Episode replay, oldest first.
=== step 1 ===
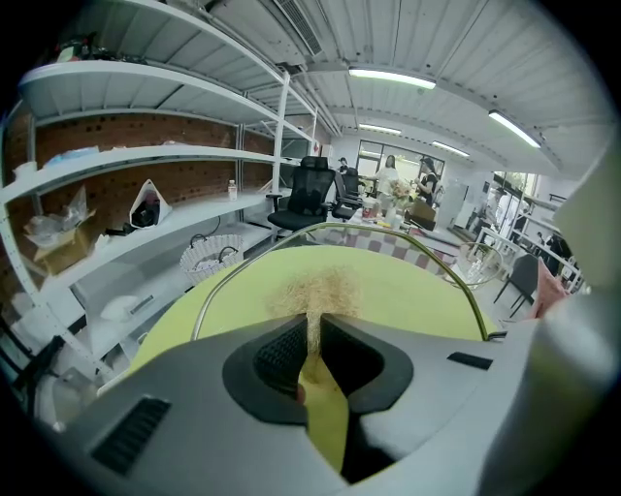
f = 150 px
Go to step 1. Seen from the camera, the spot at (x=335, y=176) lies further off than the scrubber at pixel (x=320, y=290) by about 1.5 meters.
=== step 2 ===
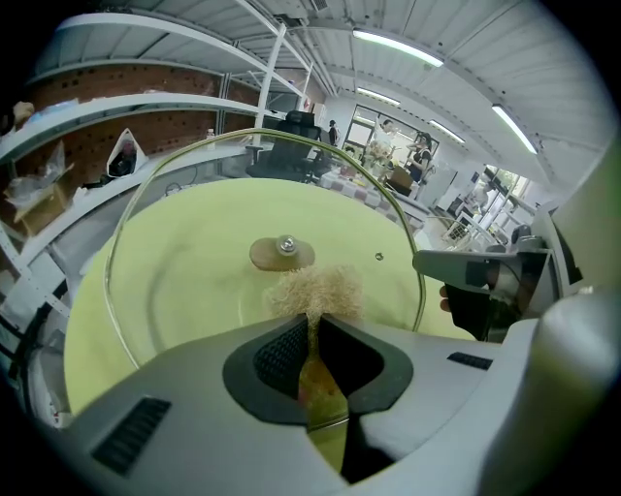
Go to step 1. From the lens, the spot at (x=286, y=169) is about 2.5 meters away.
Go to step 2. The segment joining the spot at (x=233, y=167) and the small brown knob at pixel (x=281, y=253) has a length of 2.3 meters.
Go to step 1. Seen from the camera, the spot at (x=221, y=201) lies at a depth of 1.1 meters.
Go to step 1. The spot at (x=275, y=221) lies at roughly 1.4 meters from the camera.
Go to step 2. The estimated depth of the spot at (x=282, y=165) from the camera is 1.5 meters.
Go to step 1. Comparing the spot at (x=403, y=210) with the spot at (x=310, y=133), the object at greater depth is the spot at (x=310, y=133).
